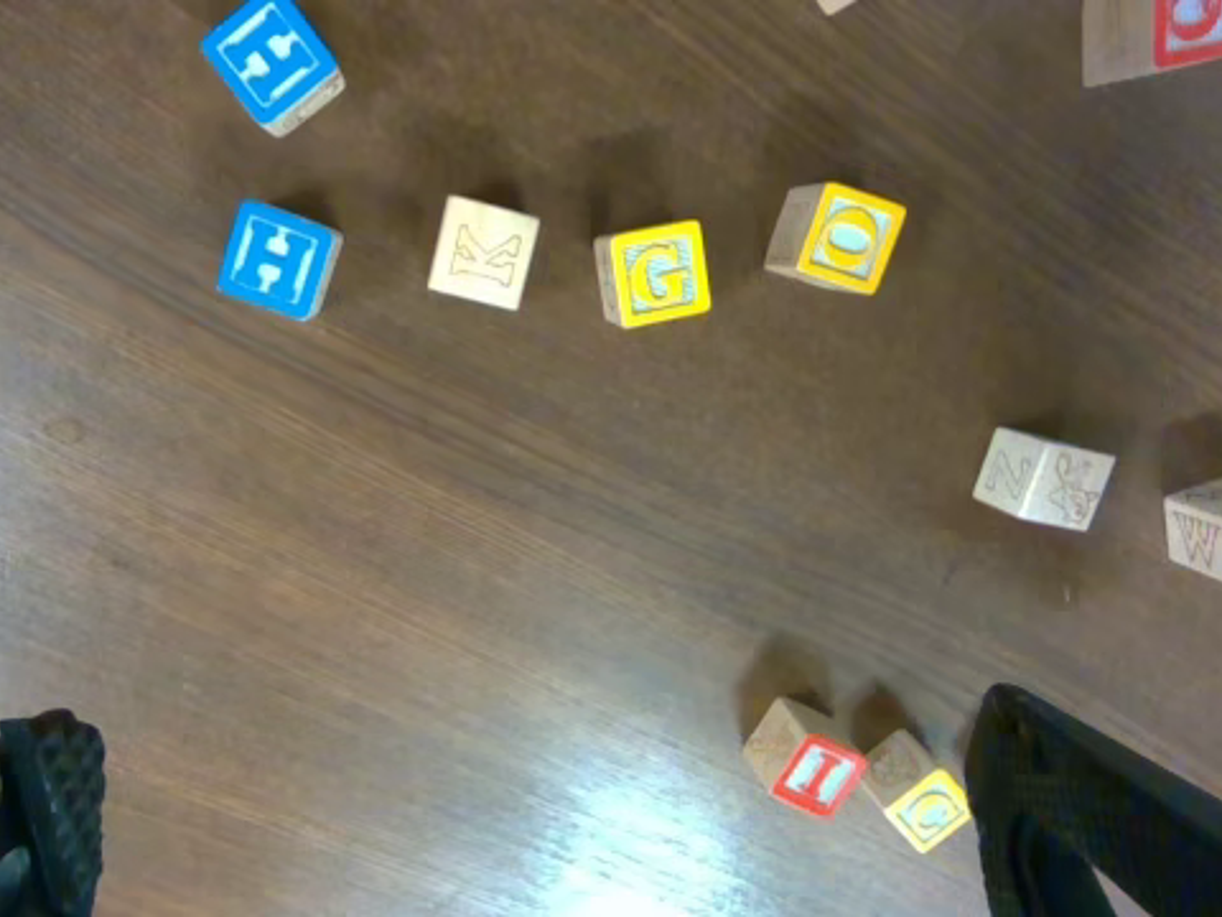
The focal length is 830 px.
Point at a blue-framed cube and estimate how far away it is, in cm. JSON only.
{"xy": [286, 245], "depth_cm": 26.0}
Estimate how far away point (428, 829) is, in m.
0.351
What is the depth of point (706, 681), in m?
0.345
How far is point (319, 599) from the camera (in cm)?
32.1
